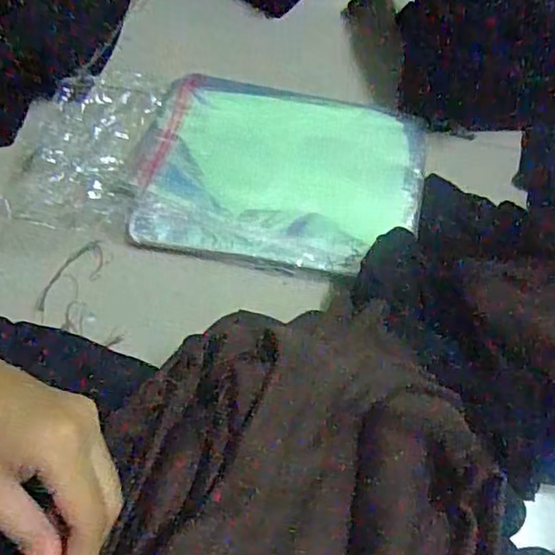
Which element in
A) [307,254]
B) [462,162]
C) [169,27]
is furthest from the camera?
[169,27]

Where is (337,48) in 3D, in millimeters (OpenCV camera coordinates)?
(79, -299, 765)

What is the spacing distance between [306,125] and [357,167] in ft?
0.237

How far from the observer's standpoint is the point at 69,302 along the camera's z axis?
552 millimetres

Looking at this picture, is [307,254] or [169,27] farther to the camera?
[169,27]

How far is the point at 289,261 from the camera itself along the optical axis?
1.829ft

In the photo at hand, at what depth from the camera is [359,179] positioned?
0.592 metres

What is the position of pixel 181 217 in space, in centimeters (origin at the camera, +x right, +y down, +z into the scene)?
(-9.2, -5.7, 56.1)

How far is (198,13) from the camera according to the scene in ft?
2.440

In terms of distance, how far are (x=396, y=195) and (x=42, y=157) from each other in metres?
0.356

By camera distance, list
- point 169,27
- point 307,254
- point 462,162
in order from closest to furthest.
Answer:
point 307,254 → point 462,162 → point 169,27

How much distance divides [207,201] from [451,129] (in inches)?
11.64

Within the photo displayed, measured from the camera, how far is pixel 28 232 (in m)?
0.549

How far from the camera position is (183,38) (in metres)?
0.770

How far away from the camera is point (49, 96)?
59.3cm

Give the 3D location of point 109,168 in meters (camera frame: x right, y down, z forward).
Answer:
(-0.165, -0.107, 0.573)

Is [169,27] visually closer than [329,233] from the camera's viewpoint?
No

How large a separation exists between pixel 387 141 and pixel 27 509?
487 millimetres

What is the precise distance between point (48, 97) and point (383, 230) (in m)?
0.362

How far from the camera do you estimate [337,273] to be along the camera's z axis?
1.813 ft

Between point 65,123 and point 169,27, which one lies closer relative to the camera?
point 65,123

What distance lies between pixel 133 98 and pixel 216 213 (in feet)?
0.579

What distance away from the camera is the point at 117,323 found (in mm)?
561
